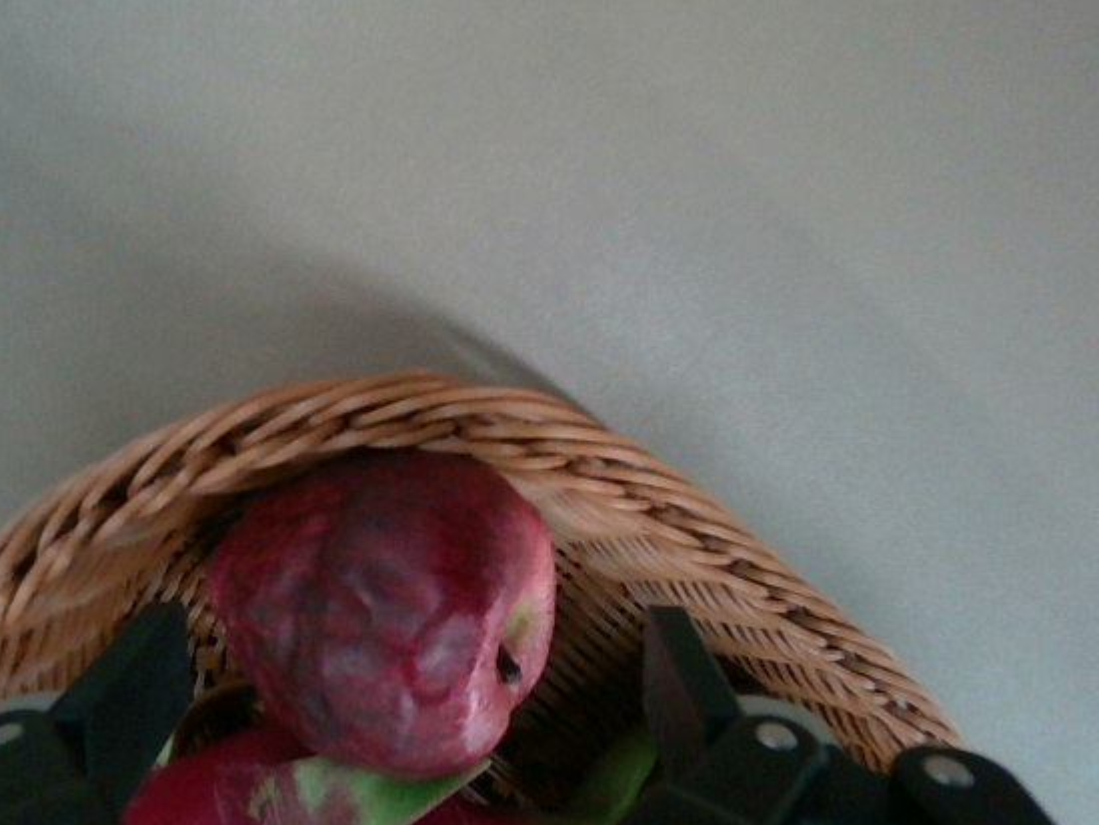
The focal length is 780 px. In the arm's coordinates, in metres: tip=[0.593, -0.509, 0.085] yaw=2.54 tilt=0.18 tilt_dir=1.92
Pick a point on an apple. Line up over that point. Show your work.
Apple: pixel (389, 613)
Going straight down, the gripper lands at: (416, 650)
Gap right in the image ~ -0.005 m
Gap up in the image ~ 0.013 m
Image right, in the arm's axes = (cos(yaw), sin(yaw)) = (cos(2.54), sin(2.54)) = (-0.824, 0.566)
Image up, in the arm's axes = (-sin(yaw), cos(yaw)) = (-0.566, -0.824)
Move = gap right * image right + gap up * image up = -0.005 * (-0.824, 0.566) + 0.013 * (-0.566, -0.824) = (-0.003, -0.014) m
New position = tip + move = (0.593, -0.509) + (-0.003, -0.014) = (0.590, -0.523) m
Length of the move = sqrt((-0.003)**2 + (-0.014)**2) = 0.014 m
Lined up before the move (within 0.02 m)? 0.014 < 0.02, so yes
